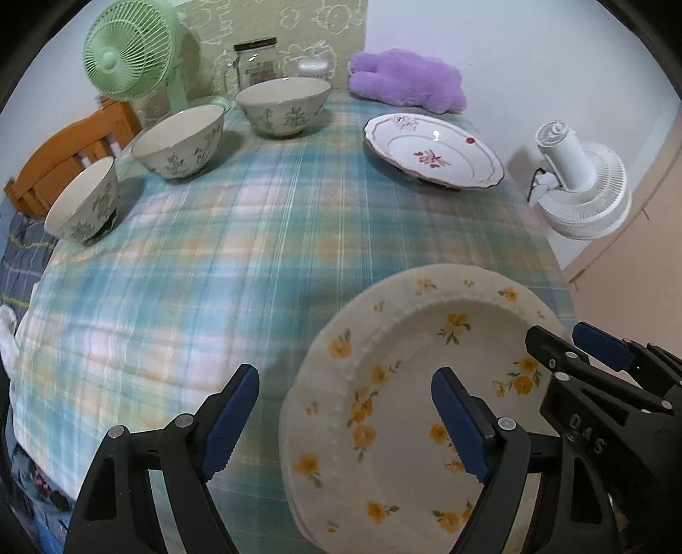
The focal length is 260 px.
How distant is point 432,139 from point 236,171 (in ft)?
0.870

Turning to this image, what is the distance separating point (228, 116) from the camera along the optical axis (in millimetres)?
354

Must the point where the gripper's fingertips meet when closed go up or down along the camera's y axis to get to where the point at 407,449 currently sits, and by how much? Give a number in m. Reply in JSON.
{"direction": "down", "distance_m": 0.057}

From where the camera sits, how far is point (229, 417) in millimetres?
79

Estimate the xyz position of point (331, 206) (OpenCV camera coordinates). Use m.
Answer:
(-0.011, -0.086, 0.239)

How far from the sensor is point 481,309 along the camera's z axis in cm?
15.0

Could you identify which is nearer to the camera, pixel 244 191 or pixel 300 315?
pixel 300 315

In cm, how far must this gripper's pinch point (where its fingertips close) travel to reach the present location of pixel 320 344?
1.6

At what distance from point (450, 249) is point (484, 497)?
20.9 cm

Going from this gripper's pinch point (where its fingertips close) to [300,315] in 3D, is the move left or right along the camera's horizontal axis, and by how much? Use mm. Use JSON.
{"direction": "left", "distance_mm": 31}

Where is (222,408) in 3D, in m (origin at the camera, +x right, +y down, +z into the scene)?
(-0.042, 0.039, 0.078)

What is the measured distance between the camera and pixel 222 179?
0.842 feet

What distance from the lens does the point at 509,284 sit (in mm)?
155

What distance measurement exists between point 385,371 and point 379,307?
3.8 cm

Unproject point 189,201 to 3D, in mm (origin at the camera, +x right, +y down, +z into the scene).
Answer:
(-170, -105, 240)

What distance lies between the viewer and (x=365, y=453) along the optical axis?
0.422ft

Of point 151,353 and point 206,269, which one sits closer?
point 151,353

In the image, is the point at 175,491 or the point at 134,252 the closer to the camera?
the point at 175,491

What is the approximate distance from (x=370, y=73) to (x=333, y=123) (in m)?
0.163

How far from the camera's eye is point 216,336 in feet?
0.568

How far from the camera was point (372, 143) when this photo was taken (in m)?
0.244

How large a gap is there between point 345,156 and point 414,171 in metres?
0.101

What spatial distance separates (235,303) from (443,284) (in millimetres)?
148

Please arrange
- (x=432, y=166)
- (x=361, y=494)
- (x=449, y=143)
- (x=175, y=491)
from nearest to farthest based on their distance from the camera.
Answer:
(x=175, y=491)
(x=361, y=494)
(x=432, y=166)
(x=449, y=143)

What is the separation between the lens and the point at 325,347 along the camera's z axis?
132 millimetres

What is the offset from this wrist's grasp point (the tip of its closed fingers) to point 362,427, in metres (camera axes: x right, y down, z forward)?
(0.011, 0.039, 0.003)

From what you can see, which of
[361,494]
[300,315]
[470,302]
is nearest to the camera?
[361,494]
